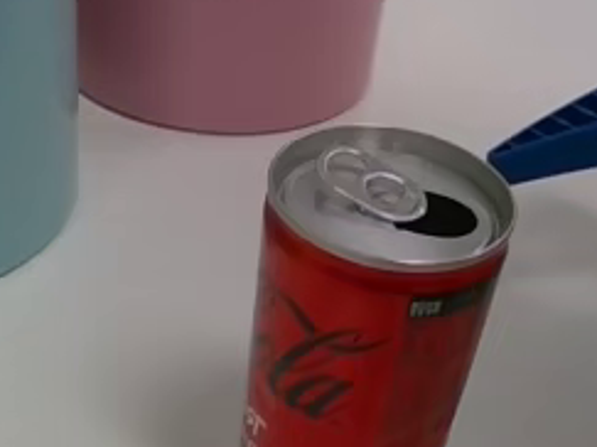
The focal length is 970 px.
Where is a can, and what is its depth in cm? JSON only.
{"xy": [377, 281], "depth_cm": 18.6}
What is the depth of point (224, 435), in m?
0.284
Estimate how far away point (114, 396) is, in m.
0.290
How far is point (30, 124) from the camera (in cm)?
30.5
